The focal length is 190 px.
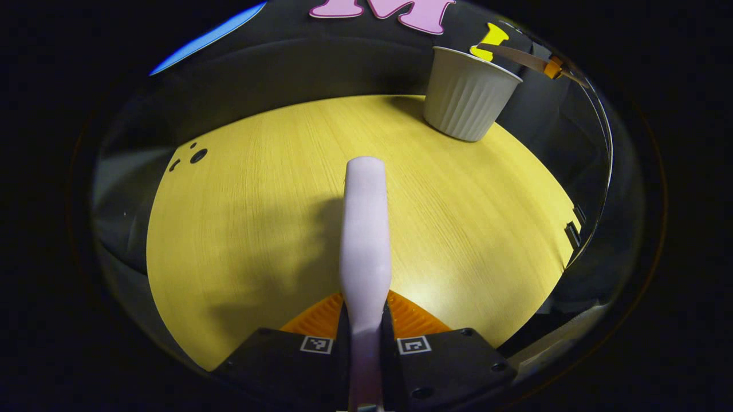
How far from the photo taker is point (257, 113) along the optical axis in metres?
0.361

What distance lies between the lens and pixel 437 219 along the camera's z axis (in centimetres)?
24.3

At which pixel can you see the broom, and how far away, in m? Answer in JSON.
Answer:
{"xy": [365, 229], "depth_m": 0.123}

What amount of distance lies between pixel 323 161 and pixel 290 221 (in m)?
0.126

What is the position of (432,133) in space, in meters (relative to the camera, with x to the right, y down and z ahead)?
(0.154, -0.203, 0.370)

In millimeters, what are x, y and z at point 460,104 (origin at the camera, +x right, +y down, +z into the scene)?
(198, -252, 287)

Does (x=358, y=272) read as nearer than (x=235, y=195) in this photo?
Yes

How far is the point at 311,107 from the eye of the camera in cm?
38.8

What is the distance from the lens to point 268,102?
1.136 feet

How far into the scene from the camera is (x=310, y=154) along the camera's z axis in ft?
0.950

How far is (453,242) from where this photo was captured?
0.737ft

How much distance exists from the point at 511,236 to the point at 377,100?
1.653 ft

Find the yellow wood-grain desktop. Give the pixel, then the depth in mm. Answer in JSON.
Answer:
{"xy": [252, 229], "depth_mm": 207}

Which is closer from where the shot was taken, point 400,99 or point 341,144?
point 341,144

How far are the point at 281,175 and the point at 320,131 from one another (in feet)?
0.472

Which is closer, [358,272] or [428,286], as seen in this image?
[358,272]

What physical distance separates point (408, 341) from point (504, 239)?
268 millimetres

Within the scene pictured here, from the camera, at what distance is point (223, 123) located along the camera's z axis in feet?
1.057

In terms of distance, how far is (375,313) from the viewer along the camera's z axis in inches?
3.99
